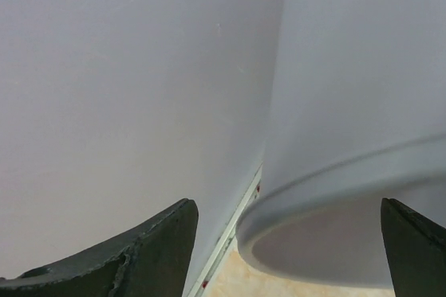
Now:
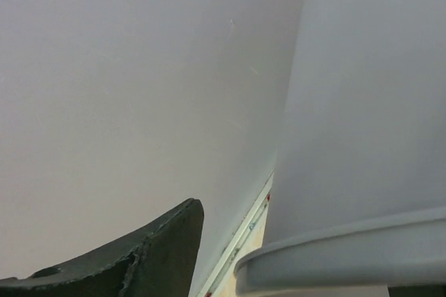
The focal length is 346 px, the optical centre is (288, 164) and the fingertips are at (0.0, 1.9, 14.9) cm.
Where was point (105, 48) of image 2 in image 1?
[103, 52]
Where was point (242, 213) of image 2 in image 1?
[233, 206]
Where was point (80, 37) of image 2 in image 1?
[80, 42]
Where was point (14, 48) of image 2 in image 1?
[24, 54]
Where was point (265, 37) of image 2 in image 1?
[249, 38]
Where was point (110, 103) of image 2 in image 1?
[109, 103]
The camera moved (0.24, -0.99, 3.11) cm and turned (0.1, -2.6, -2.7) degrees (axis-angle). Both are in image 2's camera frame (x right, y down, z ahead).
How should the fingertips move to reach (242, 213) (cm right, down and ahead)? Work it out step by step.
Match in image 1: (233, 206)
Lens distortion: small
With the camera's turn undone = (233, 206) rotated by (-0.1, 2.6, 2.7) degrees = (247, 204)
Disparity in y = 204 - 213 = -9 px, too small to triangulate
Depth by eye: about 40.3 cm
Right of the camera = (x - centre x) * depth / focal length = (242 - 288) * 40.3 / 346 = -5.4 cm
Down from the camera = (y - centre y) * depth / focal length = (213 - 164) * 40.3 / 346 = 5.7 cm
Offset = (right, down, depth) - fingertips = (-5.4, 5.7, 40.3) - (0.0, 1.9, 14.9) = (-5.4, 3.8, 25.4) cm
If I closed now, would that point be between the fingertips? no
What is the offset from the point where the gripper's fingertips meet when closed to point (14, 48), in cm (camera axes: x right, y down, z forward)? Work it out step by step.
Match in image 1: (24, 54)
Lens distortion: small
With the camera's turn undone = (24, 54) rotated by (-0.1, 2.6, 2.7) degrees = (53, 47)
Disparity in x = 53 - 14 = 39 px
Pixels from centre = 53 - 288 = -235 px
Depth = (focal length * move right - pixels from centre * move ahead) / disparity = (346 * 0.24 - (-235) * 3.11) / 39 = (83.04 - (-730.85)) / 39 = 813.89 / 39 = 20.9 cm
Right of the camera: about -16.8 cm
Down from the camera: about -7.1 cm
Offset = (right, down, depth) - fingertips = (-16.8, -7.1, 20.9) - (0.0, 1.9, 14.9) = (-16.8, -9.0, 6.0) cm
If I closed now, would that point be between the fingertips? no
